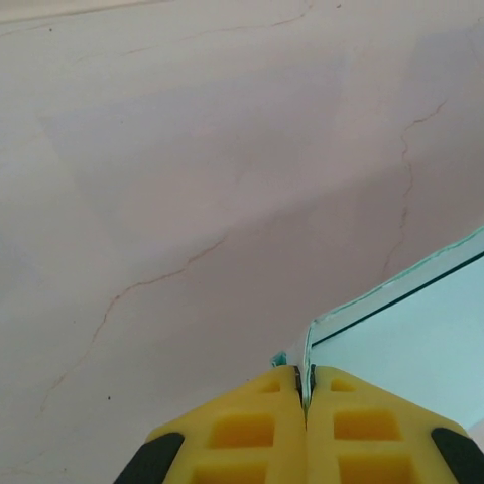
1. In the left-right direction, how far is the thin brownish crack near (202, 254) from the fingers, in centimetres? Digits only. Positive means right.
-6.3
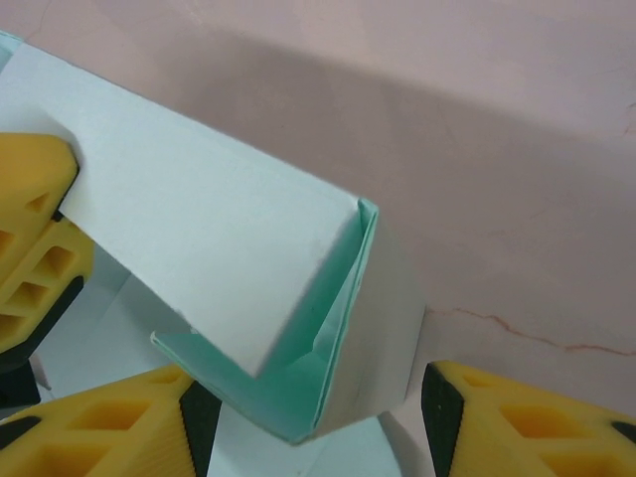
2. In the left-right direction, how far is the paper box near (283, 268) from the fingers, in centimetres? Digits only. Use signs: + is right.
-0.8
